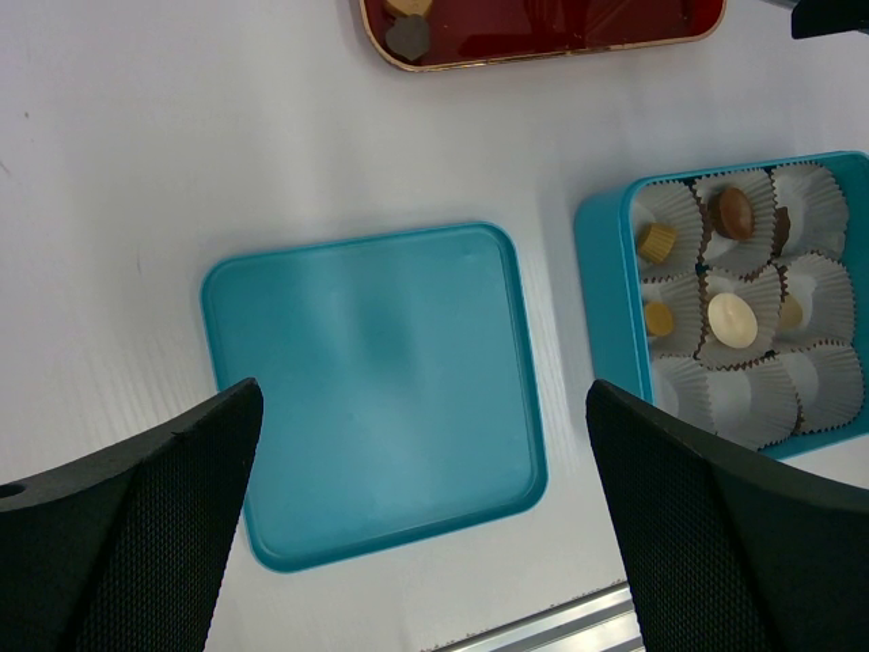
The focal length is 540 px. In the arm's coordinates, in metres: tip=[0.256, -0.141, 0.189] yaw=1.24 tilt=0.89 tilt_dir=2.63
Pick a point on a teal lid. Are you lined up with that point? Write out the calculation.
Teal lid: pixel (374, 394)
Spot straight below the gripper: (362, 356)
Error right in the image ≈ 0.007 m
Error up in the image ≈ -0.022 m
Image right, in the arm's axes = (cos(yaw), sin(yaw)) = (cos(1.24), sin(1.24)) = (0.325, 0.946)
Image up, in the arm's axes = (-sin(yaw), cos(yaw)) = (-0.946, 0.325)
Move = error right * image right + error up * image up = 0.007 * (0.325, 0.946) + (-0.022) * (-0.946, 0.325) = (0.023, -0.001) m
Target = tip + move = (0.256, -0.141) + (0.023, -0.001) = (0.279, -0.142) m
Distance to move = sqrt(0.023^2 + (-0.001)^2) = 0.023 m
Lined up (within 0.02 m)? 0.023 >= 0.02, so no
